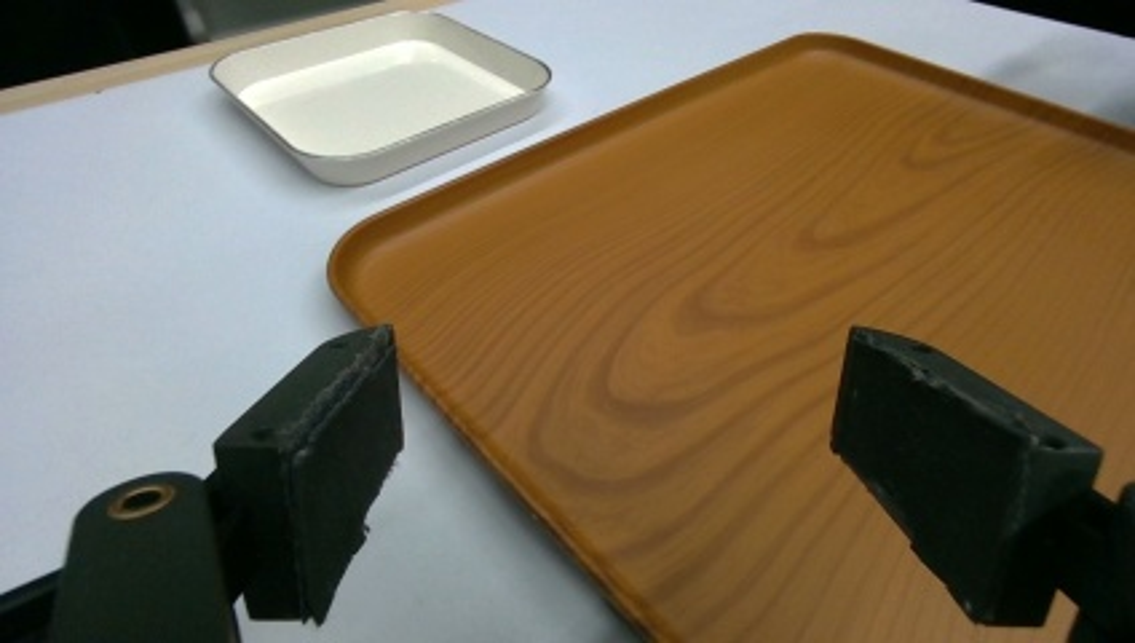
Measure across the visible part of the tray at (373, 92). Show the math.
Physical size: about 15.7 cm
Edges: (264, 127), (529, 58)
Apparent size = sqrt((529 - 264)^2 + (127 - 58)^2) = 274 px
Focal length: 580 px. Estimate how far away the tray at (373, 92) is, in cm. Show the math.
Depth = focal length * physical size / apparent size = 580 * 15.7 / 274 = 33.2 cm
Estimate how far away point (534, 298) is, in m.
0.230
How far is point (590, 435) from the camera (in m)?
0.188
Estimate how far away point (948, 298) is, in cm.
23.6
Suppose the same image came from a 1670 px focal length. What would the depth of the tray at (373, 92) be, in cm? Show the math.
Depth = focal length * physical size / apparent size = 1670 * 15.7 / 274 = 95.7 cm
